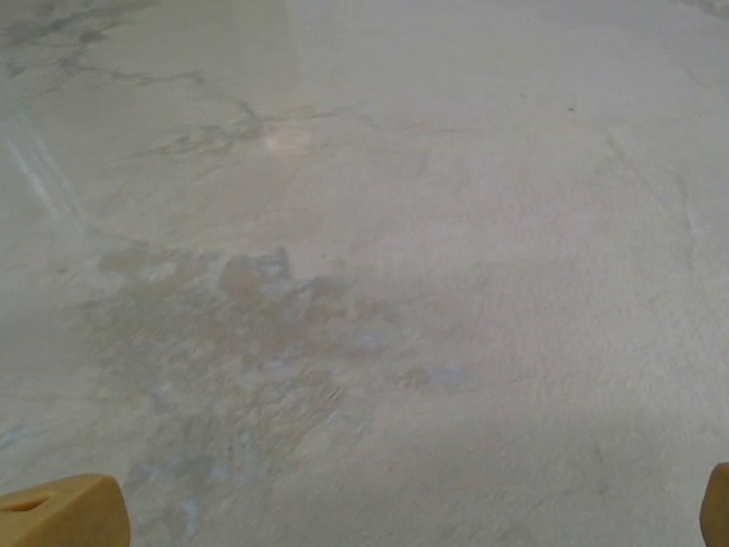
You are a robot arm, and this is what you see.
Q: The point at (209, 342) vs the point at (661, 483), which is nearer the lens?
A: The point at (661, 483).
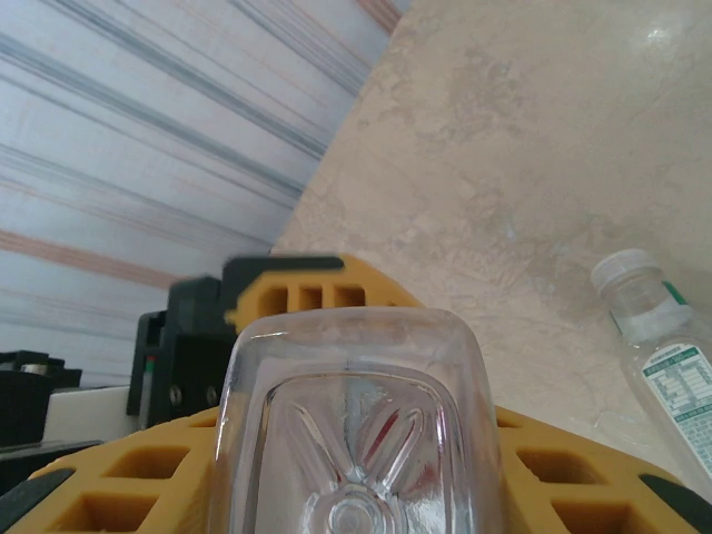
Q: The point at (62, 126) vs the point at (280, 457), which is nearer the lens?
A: The point at (280, 457).
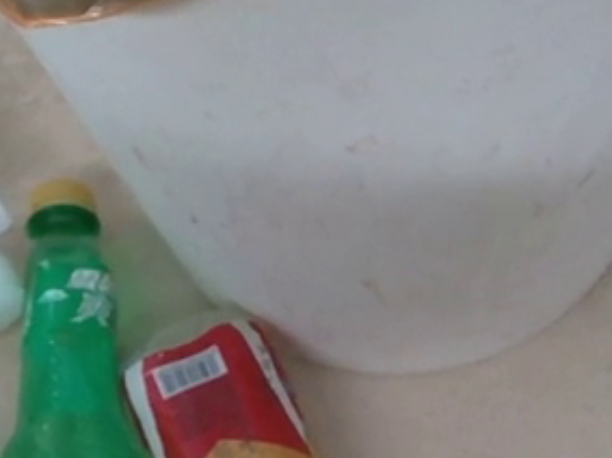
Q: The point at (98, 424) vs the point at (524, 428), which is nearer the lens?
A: The point at (98, 424).
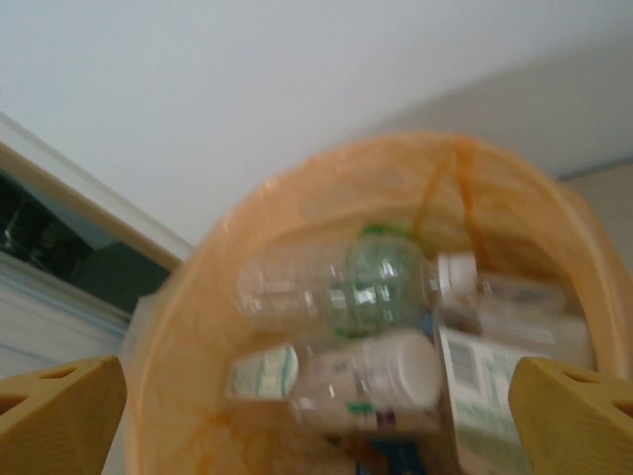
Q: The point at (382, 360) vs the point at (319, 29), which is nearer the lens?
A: The point at (382, 360).
